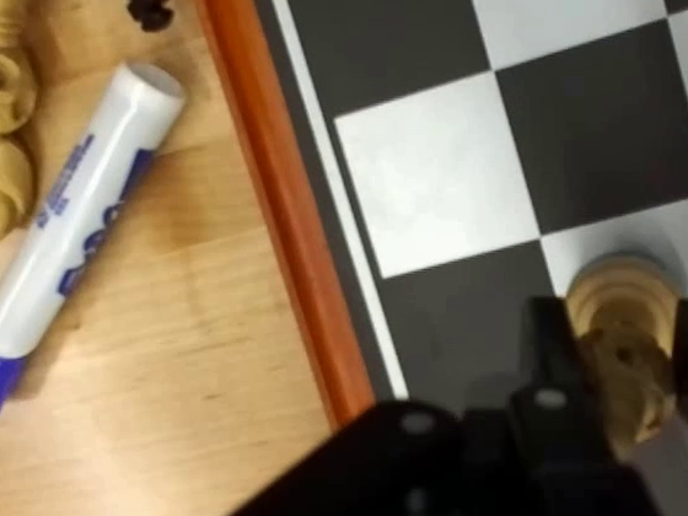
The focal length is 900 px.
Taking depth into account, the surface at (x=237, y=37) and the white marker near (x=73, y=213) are 6.7 cm apart.
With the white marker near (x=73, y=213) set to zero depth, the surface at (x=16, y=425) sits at 4.2 cm.
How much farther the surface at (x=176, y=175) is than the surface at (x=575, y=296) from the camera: 6.9 cm.
